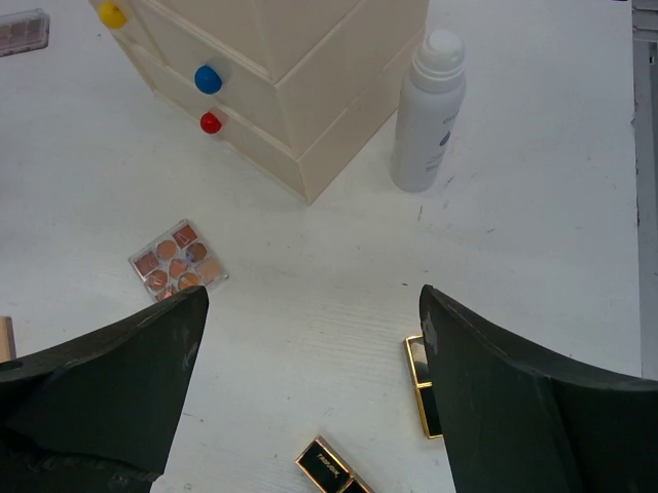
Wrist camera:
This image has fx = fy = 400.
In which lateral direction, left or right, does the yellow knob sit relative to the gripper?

left

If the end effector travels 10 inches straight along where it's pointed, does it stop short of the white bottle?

no

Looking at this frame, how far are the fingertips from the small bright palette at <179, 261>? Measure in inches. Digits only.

9.9

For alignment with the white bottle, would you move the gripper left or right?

right

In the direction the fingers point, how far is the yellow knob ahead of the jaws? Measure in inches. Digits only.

10.0

